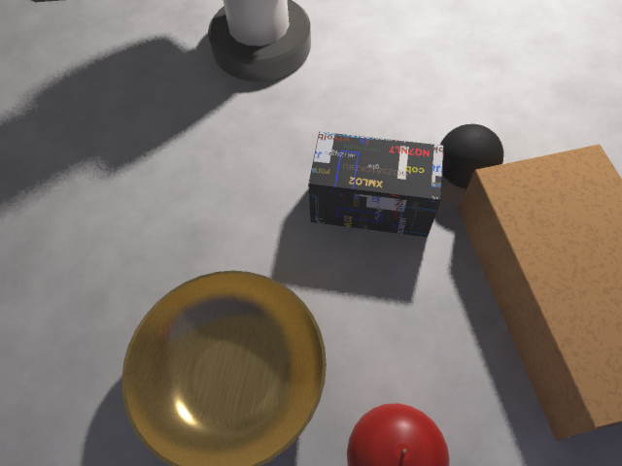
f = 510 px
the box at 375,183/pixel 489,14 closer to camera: The box at 375,183.
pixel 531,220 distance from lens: 44.7cm.
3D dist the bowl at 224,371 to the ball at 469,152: 31.4cm.
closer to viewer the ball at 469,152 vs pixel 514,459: Pixel 514,459.
